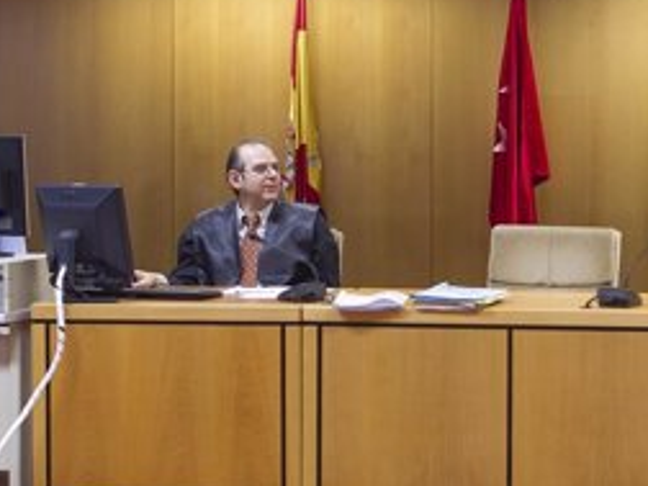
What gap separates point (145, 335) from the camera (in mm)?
6362

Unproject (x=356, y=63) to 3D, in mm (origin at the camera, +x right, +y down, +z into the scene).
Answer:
(160, -892, 9514)

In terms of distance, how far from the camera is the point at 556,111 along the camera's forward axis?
9.29 meters

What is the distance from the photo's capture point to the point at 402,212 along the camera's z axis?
9543mm

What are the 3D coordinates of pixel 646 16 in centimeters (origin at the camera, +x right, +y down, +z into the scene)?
(155, -109, 915)

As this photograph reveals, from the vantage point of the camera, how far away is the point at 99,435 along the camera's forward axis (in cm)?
642

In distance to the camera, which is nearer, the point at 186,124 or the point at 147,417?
the point at 147,417

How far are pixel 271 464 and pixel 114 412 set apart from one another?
552mm

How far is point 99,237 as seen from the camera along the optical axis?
658 cm

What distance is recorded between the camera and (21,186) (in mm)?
6597

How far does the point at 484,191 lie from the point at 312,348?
330 cm

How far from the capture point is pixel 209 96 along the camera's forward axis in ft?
31.8

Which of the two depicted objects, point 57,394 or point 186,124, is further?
point 186,124

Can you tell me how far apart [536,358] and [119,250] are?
1.50 m

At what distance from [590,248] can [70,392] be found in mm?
2034

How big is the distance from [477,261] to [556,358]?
133 inches

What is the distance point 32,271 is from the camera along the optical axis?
21.5ft

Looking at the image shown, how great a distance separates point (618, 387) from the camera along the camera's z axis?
238 inches

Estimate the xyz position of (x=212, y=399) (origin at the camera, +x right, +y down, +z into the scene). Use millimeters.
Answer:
(-364, 513, 6328)

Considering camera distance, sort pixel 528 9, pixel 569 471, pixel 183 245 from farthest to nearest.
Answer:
1. pixel 528 9
2. pixel 183 245
3. pixel 569 471

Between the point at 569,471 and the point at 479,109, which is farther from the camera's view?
the point at 479,109

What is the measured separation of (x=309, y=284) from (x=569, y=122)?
3.11 m

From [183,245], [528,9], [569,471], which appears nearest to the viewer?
[569,471]
